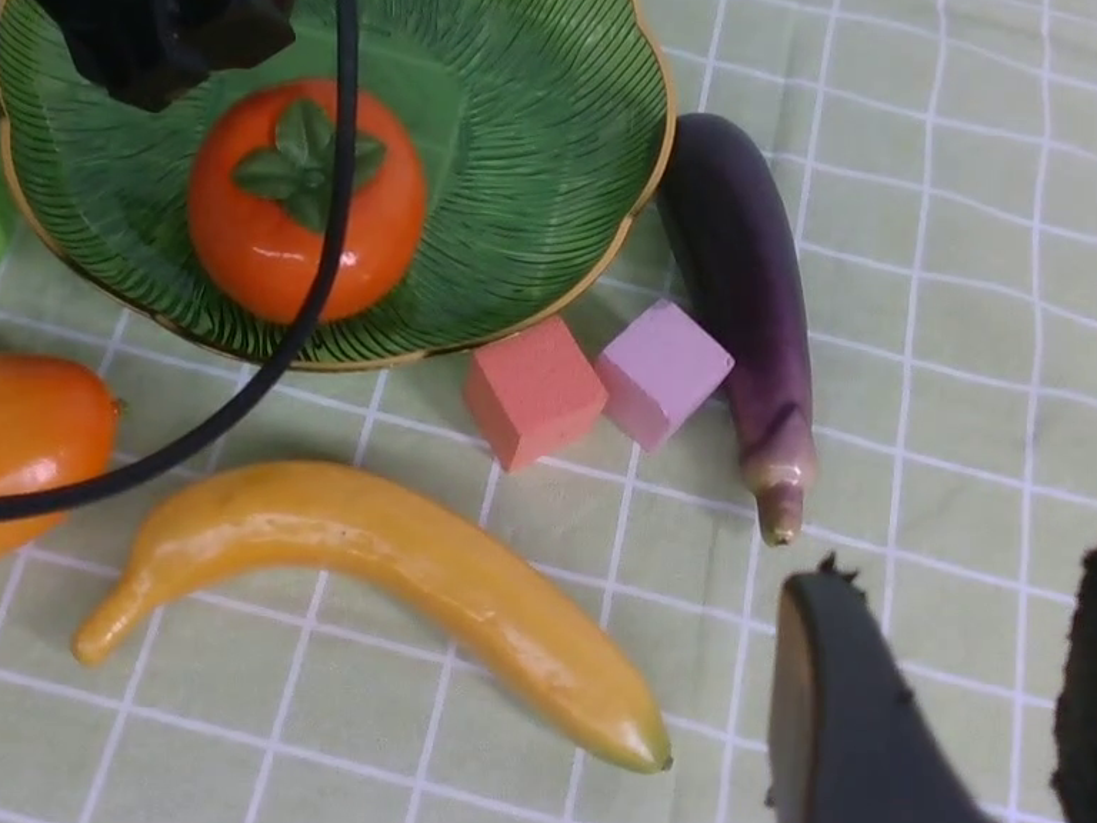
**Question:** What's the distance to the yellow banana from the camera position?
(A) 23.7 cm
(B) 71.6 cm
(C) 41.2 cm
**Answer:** (C) 41.2 cm

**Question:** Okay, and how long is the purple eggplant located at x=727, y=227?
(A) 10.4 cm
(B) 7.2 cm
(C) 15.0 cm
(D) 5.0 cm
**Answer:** (C) 15.0 cm

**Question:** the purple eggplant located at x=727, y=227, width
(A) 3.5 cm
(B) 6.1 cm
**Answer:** (A) 3.5 cm

